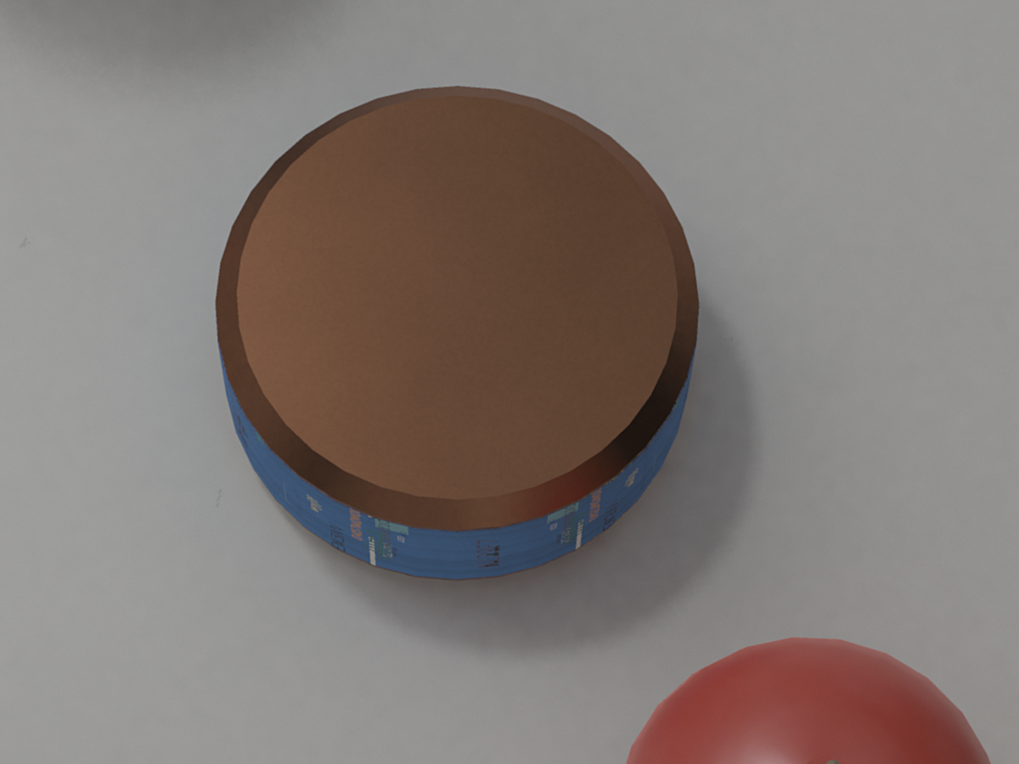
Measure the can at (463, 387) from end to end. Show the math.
Physical size ~ 8.8 cm
Endpoints: (440, 87), (478, 578)
Apparent size = sqrt((478 - 440)**2 + (578 - 87)**2) = 492 px
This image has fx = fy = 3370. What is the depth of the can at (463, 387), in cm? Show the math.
Distance from the camera = focal length * physical size / apparent size = 3370 * 8.8 / 492 = 60.3 cm
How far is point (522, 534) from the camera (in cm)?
58.3
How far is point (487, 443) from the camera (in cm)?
57.7
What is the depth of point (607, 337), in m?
0.585
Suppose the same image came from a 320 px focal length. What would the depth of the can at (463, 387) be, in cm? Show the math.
Distance from the camera = focal length * physical size / apparent size = 320 * 8.8 / 492 = 5.7 cm
